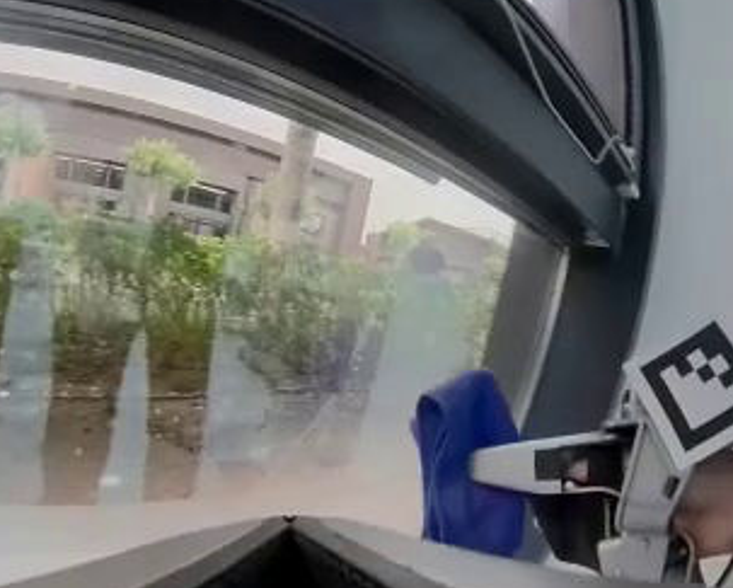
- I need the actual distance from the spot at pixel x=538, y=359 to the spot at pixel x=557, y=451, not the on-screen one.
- 38.2 cm
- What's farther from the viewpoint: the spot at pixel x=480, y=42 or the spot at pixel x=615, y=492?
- the spot at pixel x=480, y=42
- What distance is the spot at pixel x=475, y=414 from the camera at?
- 26.4 cm
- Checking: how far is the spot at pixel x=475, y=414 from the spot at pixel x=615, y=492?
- 10.9 cm
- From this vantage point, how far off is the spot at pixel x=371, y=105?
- 25.5 cm
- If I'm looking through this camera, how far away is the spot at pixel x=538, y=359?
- 56.2 cm
